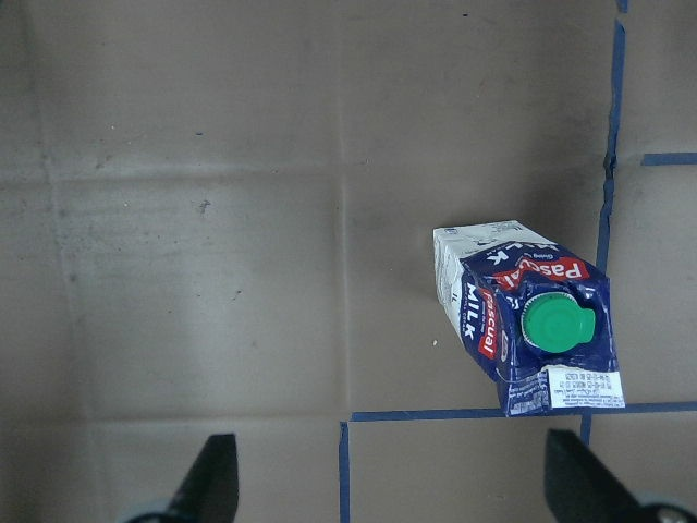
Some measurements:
Question: From where this photo was taken, how far away is the surface at [567, 89]? Answer in a sentence.
Answer: The camera is 42.0 cm from the surface at [567, 89].

Question: Estimate how far from the lens the surface at [437, 280] is. Tell me briefly.
Answer: 43.1 cm from the camera.

Question: Work out how far the surface at [283, 26] is from the camera's viewpoint. Answer in a sentence.
Answer: It's about 40.8 cm away.

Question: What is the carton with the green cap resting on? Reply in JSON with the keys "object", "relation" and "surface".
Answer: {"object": "carton", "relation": "on", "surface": "brown cardboard-like surface"}

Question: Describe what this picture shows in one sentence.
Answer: A blue and white Pascual milk carton with a green cap sits on a brown surface marked with strips of blue tape, with two dark gripper fingers at the bottom edge.

Question: In terms of distance from the camera, does the milk seen at [522, 320] exceed the surface at [133, 461]? Write 1 for yes and 0 for no.
Answer: 0

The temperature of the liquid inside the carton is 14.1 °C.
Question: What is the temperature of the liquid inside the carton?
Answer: 14.1 °C

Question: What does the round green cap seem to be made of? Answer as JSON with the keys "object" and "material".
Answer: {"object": "green cap", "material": "plastic"}

